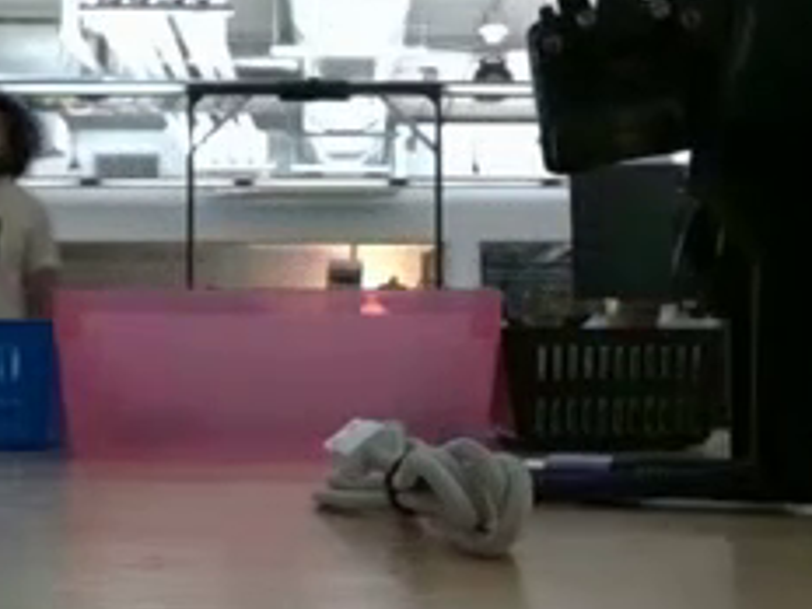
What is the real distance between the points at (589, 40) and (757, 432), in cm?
10.4
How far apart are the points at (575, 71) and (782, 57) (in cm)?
8.5
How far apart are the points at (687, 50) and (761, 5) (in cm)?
6.8
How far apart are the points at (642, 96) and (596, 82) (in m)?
0.012
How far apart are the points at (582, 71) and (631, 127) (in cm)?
3.0
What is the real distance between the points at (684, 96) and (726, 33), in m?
0.019
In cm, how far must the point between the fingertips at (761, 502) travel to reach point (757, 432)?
2.7
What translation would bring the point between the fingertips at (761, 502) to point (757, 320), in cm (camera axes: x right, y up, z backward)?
-0.7, 4.7, 1.6
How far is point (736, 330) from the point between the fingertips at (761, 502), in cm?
5.3
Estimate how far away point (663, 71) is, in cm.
30.0
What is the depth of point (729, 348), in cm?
32.1
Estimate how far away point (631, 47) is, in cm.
28.8
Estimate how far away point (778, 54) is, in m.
0.223
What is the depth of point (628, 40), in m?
0.285
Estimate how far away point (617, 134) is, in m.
0.324
